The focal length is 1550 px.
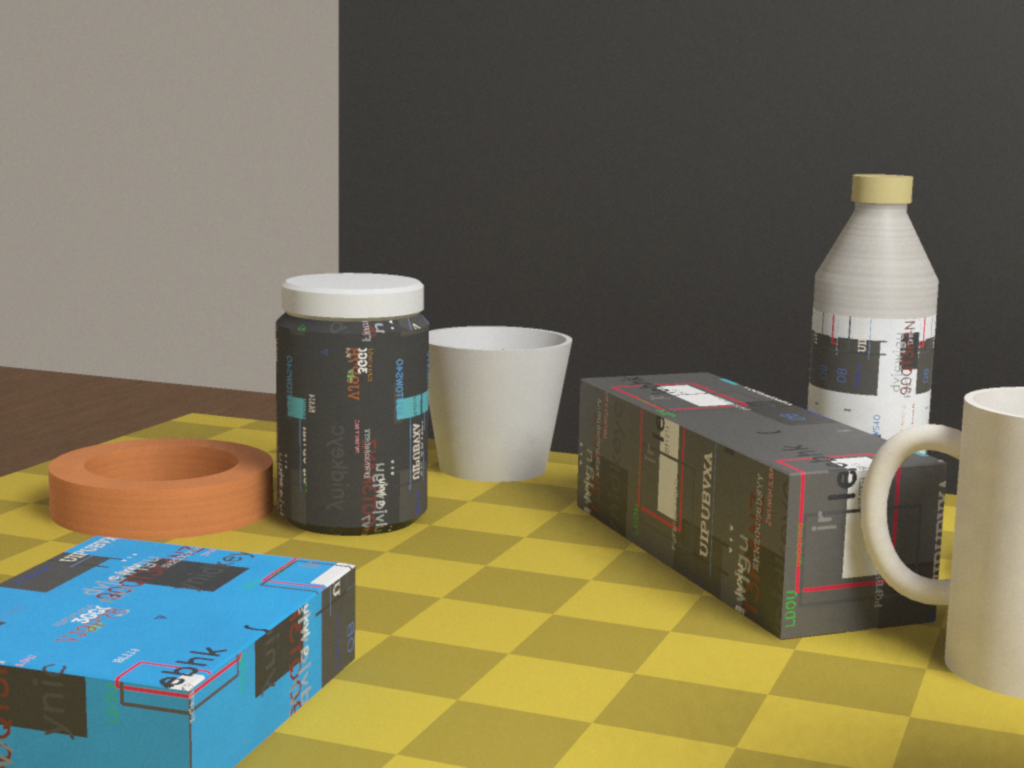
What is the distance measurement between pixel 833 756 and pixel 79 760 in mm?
239

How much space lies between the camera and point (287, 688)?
524 millimetres

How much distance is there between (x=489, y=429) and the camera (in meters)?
0.842

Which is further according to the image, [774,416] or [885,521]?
[774,416]

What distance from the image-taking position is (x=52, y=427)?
5233mm

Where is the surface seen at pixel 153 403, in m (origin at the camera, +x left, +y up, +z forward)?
(1.305, -0.071, 5.658)

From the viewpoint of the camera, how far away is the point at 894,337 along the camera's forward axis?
2.560 feet

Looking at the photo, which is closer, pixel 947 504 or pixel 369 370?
pixel 369 370

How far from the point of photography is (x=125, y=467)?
0.810 meters

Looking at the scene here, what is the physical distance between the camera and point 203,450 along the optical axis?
816 mm

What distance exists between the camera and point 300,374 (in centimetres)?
73.1

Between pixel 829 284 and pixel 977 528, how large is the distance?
0.249m

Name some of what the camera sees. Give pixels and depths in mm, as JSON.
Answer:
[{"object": "box", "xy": [755, 500], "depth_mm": 627}, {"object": "cup", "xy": [495, 399], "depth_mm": 836}]

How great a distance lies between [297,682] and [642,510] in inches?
9.54

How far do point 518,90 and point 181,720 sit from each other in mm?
757

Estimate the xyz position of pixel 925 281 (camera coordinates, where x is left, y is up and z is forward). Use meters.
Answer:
(-0.208, 0.052, 0.783)

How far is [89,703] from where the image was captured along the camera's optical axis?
0.465 m

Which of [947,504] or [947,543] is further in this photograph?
[947,504]
